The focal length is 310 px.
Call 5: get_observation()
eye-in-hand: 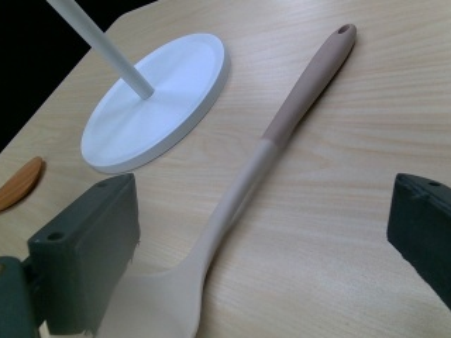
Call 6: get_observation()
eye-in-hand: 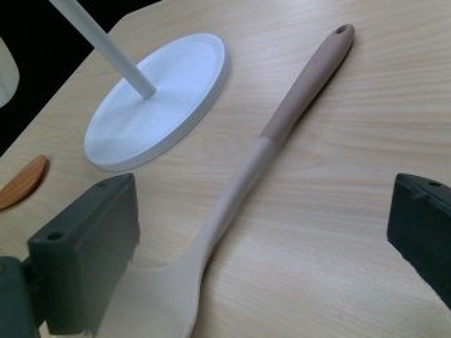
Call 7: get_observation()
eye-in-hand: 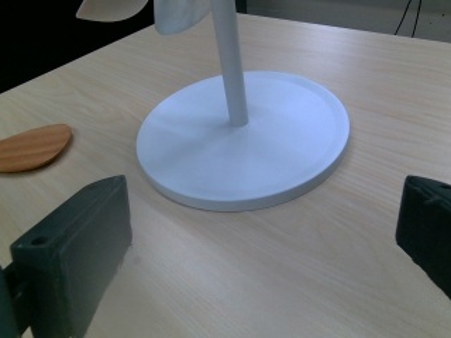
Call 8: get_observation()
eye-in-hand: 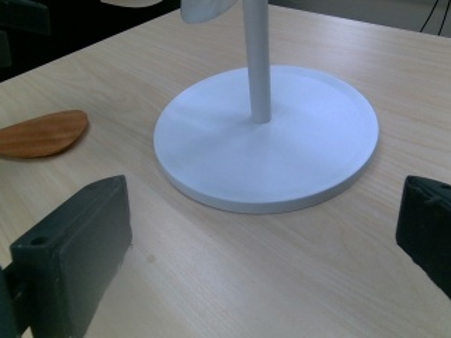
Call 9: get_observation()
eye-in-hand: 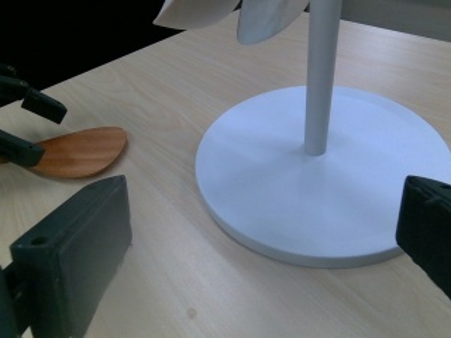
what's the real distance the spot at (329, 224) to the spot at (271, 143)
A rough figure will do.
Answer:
roughly 4 inches
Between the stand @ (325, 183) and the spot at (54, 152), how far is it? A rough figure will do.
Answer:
roughly 11 inches
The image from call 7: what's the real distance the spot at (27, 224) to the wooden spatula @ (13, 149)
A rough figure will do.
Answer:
roughly 5 inches
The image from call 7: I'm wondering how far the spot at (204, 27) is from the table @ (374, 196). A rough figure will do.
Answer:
roughly 18 inches
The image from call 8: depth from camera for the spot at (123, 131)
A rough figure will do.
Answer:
roughly 13 inches
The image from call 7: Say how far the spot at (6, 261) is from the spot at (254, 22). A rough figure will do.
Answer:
roughly 19 inches
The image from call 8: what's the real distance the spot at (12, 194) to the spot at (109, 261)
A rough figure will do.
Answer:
roughly 10 inches
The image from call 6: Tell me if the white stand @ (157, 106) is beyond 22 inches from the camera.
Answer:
no
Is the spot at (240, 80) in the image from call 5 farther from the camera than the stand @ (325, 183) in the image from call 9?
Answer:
yes
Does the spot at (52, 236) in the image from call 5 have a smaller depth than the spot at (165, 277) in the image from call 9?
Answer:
yes
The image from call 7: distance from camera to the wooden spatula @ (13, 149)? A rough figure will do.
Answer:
roughly 13 inches
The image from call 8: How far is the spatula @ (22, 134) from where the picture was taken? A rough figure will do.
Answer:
roughly 13 inches
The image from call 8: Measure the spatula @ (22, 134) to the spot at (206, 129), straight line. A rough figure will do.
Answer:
roughly 8 inches
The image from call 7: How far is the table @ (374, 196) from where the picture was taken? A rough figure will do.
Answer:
roughly 9 inches
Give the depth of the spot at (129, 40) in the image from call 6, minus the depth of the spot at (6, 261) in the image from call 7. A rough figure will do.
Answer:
14 inches
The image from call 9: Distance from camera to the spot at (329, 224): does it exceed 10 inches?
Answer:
no
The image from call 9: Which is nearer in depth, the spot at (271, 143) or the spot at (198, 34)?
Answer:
the spot at (271, 143)
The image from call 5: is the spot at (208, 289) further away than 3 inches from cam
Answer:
yes
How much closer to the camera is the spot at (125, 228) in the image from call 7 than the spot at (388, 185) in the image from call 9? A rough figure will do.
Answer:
5 inches
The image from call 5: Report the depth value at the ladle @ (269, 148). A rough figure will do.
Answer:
roughly 8 inches
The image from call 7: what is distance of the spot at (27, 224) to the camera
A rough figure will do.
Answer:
roughly 10 inches
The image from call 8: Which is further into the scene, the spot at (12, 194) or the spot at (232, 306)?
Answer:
the spot at (12, 194)
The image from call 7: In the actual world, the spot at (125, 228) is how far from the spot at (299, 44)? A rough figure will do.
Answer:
roughly 17 inches
